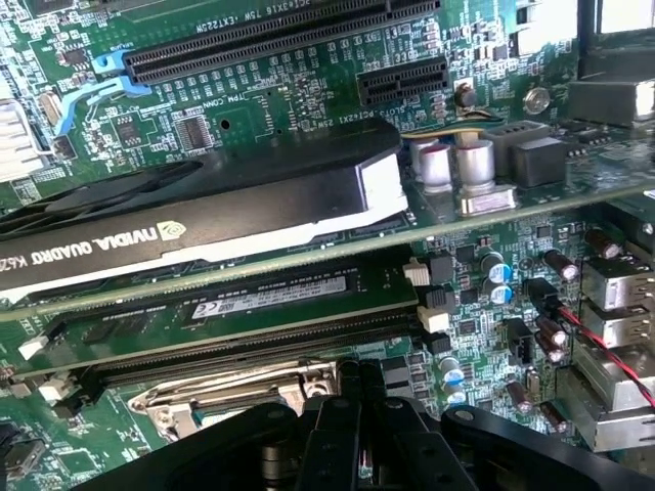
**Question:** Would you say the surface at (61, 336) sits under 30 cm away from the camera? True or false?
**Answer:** true

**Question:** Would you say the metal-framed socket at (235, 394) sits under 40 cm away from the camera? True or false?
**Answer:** true

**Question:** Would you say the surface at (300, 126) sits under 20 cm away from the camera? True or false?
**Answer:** true

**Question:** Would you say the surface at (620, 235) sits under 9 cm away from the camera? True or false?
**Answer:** false

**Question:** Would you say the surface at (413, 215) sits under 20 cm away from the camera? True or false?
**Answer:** true

